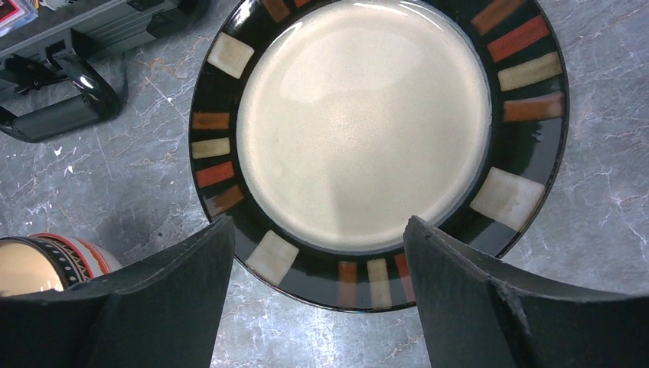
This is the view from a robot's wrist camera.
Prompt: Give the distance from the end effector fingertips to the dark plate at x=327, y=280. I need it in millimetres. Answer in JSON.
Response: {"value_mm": 60}

